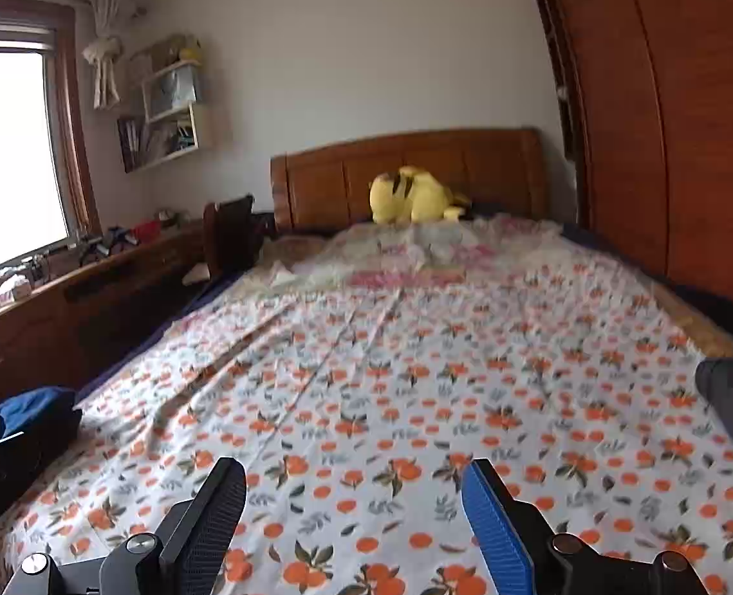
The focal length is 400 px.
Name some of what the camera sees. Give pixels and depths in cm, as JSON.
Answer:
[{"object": "cluttered wooden counter", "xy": [35, 305], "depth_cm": 99.3}]

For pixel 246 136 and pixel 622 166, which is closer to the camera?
pixel 622 166

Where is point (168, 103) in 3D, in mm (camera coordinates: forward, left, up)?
(1959, 1133, 1181)

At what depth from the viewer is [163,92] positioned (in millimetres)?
1955

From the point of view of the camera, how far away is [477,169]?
1953 mm

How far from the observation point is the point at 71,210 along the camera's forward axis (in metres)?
1.65

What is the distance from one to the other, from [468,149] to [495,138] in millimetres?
160

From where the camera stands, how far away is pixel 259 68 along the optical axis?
79.85 inches

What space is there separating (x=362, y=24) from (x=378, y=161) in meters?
0.87

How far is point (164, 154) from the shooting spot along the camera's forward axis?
6.638 ft

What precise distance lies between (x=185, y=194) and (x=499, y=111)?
6.125 feet

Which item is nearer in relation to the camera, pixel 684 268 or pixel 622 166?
pixel 684 268

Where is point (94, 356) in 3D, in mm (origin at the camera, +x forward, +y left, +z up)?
(1247, 1019, -189)

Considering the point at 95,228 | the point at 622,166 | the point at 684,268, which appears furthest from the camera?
the point at 95,228

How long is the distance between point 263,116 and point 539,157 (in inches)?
59.88

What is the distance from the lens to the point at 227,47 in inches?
78.87

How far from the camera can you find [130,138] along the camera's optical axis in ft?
6.43

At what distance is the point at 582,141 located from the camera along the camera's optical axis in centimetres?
150.2
